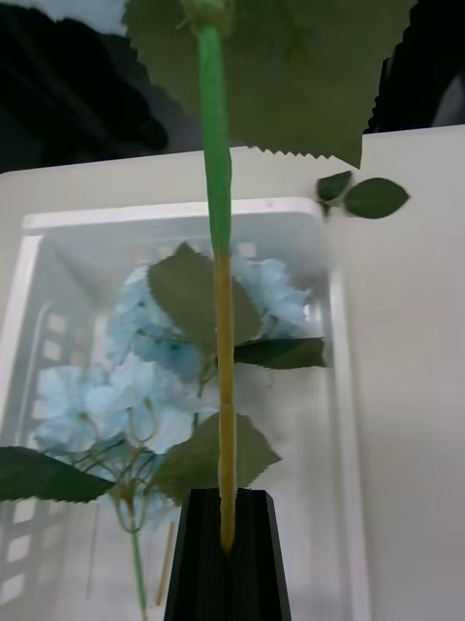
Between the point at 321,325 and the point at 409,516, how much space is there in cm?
18.2

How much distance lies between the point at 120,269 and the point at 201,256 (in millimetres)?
178

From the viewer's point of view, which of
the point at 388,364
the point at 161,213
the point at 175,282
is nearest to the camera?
the point at 175,282

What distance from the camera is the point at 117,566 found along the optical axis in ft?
1.062

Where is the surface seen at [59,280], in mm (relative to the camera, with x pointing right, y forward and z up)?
(-157, 348, 27)

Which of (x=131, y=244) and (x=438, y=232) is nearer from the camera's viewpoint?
(x=131, y=244)

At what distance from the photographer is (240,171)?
0.459 m

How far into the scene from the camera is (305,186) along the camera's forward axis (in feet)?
1.440

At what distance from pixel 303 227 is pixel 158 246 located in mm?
128

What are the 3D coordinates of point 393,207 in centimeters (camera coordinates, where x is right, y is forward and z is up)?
(18.1, 41.8, 11.5)

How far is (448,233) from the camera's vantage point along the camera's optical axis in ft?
1.320

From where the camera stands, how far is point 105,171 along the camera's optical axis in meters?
0.485

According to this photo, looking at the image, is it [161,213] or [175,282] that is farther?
[161,213]

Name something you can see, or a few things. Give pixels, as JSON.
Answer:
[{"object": "green-yellow stem", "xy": [226, 319]}]

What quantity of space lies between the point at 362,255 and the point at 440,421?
17.8cm

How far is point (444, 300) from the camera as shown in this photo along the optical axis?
1.243 ft

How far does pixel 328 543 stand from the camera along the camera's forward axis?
0.316 metres

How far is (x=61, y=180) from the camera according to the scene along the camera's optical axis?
487mm
